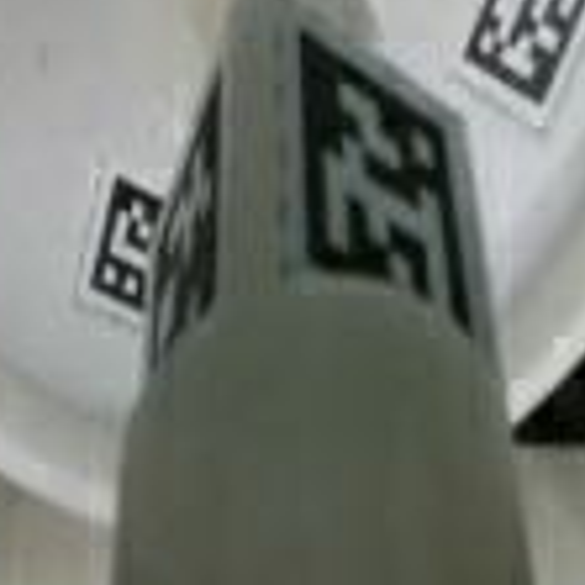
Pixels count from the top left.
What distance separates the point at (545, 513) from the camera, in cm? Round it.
23 centimetres
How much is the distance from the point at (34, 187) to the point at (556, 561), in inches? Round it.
6 inches
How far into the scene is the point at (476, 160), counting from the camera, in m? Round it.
0.19 metres
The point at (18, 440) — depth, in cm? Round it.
20 centimetres
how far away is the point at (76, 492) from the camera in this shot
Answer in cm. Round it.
20 centimetres
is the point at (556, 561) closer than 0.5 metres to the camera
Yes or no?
yes
